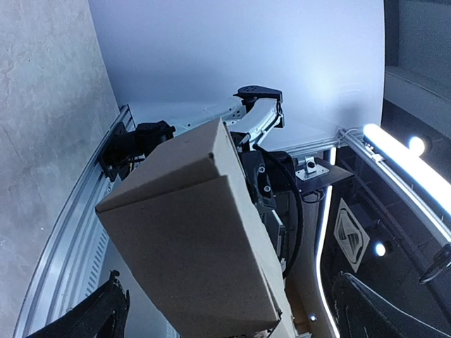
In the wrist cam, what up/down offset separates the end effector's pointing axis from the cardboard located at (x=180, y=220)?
Roughly 26 mm up.
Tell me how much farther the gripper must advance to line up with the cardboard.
Estimated 16 mm.
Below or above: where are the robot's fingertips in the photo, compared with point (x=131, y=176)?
In the photo, the robot's fingertips are below point (x=131, y=176).
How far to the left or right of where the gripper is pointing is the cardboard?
That's 19 mm to the left.
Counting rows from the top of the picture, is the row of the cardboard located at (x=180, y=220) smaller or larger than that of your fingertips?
The row number is smaller for the cardboard located at (x=180, y=220).
